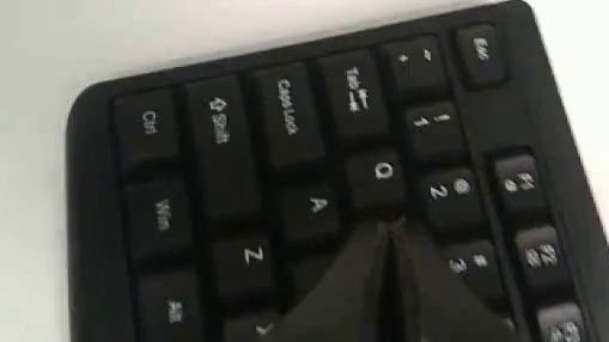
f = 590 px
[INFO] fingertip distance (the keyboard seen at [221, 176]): 0.062 m
